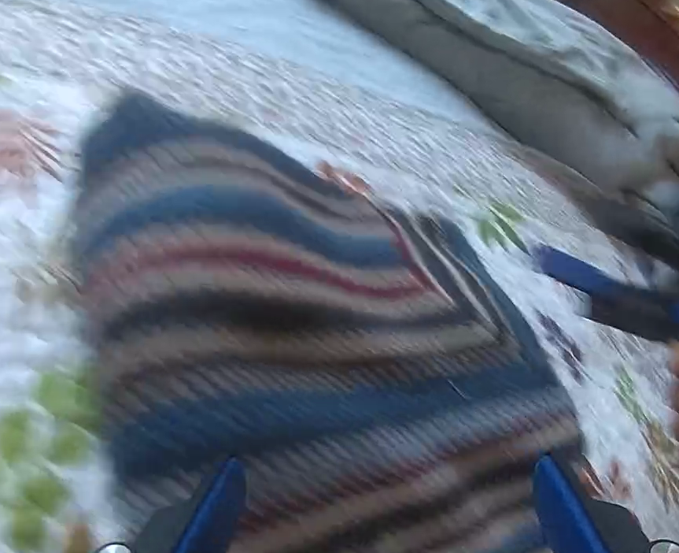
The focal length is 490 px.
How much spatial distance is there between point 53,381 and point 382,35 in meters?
0.789

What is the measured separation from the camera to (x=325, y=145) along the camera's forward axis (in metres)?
0.460

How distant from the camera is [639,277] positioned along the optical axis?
0.777 m

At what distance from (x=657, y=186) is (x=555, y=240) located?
420mm

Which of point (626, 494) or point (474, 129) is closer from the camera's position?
point (626, 494)

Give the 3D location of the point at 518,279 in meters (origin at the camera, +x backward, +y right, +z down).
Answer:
(-0.501, 0.194, 0.001)

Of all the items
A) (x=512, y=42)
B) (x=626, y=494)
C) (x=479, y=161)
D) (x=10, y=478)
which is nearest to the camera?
(x=10, y=478)

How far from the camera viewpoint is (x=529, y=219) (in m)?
0.627

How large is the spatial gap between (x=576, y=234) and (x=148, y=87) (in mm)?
640

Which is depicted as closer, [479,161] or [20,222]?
[20,222]

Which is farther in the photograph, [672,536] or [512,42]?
[512,42]

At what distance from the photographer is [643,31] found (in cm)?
124.0

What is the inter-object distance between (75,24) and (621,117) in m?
0.899

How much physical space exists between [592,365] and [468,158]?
12.37 inches

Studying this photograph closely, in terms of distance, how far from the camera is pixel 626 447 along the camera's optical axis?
1.430 feet

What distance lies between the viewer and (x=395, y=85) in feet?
2.184

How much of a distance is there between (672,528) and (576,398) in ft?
0.793

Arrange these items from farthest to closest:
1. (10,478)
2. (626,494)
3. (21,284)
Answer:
(626,494), (21,284), (10,478)

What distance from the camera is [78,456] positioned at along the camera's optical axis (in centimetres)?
17.8

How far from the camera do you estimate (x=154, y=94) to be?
1.191 ft

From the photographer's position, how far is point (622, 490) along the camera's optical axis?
38.7 cm

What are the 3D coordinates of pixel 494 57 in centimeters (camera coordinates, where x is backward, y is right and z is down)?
(-75.6, 26.0, -39.2)

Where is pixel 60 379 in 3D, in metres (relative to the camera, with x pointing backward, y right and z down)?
(-0.193, -0.130, 0.043)
